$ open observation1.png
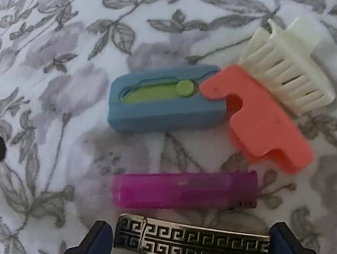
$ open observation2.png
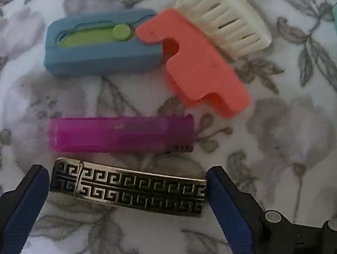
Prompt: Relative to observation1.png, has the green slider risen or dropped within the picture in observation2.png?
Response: risen

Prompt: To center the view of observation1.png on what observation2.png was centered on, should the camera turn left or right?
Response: right

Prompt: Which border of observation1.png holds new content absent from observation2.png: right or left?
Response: left

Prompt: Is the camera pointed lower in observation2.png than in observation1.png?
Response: yes

